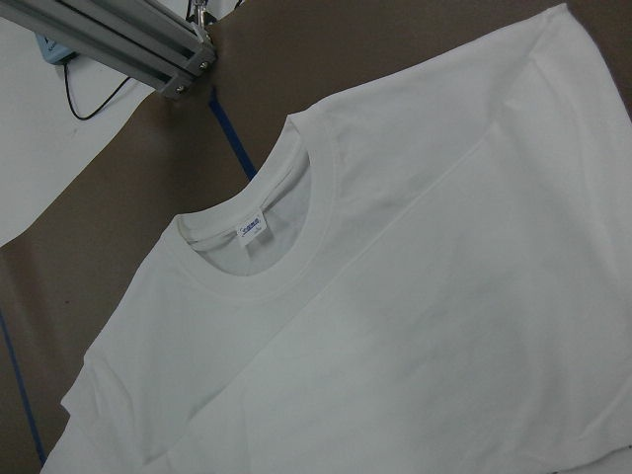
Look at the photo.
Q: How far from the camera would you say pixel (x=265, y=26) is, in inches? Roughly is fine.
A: 16 in
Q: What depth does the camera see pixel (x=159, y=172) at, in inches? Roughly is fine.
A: 18 in
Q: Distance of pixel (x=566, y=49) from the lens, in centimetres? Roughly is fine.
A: 30 cm
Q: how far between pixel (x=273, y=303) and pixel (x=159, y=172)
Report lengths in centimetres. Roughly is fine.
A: 19 cm
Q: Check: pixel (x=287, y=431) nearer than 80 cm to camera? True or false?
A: true
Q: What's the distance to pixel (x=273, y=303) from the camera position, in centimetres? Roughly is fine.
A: 39 cm
